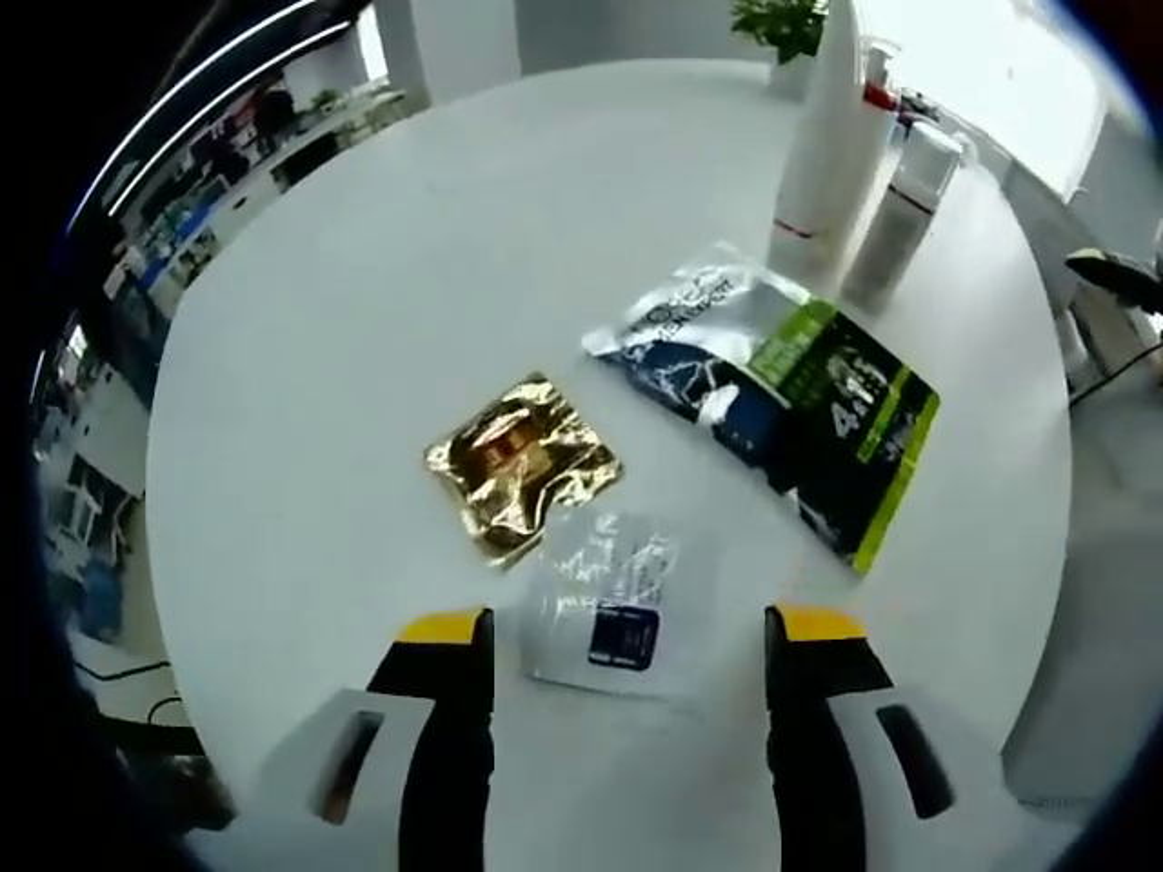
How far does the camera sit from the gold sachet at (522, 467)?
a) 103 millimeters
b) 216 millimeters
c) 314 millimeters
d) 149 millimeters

d) 149 millimeters

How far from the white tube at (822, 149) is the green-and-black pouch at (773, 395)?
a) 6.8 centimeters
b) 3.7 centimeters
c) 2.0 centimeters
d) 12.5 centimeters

d) 12.5 centimeters

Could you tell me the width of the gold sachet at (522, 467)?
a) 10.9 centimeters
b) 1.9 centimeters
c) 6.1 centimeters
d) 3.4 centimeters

c) 6.1 centimeters

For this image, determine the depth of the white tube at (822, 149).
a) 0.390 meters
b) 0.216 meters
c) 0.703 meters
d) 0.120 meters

d) 0.120 meters

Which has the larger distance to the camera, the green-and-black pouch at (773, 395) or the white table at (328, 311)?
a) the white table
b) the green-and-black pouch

a) the white table

